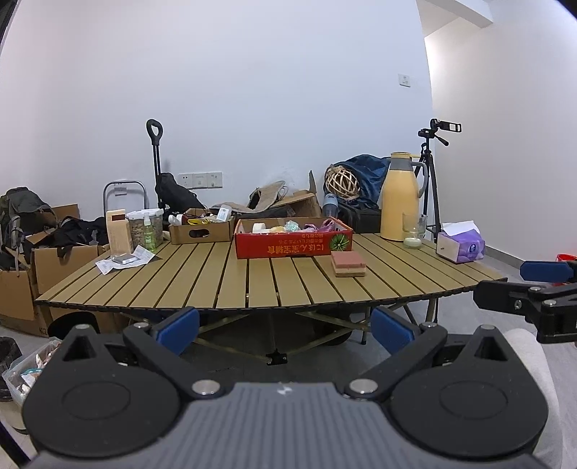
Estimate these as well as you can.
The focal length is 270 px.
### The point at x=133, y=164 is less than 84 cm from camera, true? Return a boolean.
False

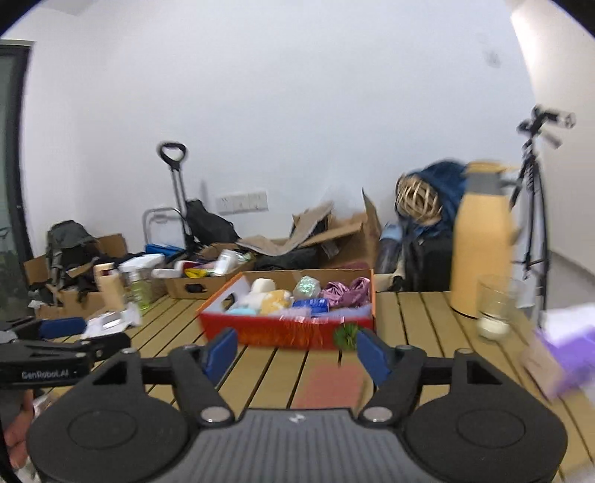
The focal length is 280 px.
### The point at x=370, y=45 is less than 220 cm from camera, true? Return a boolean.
True

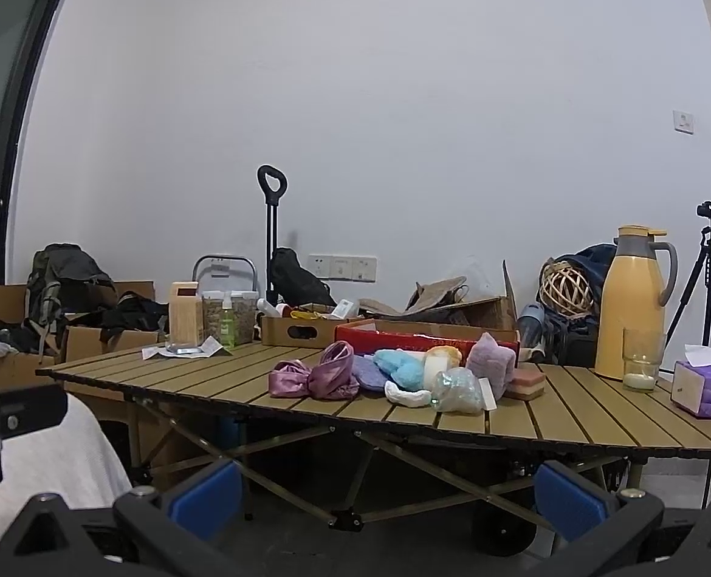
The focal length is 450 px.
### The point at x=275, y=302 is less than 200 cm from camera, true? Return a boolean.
True

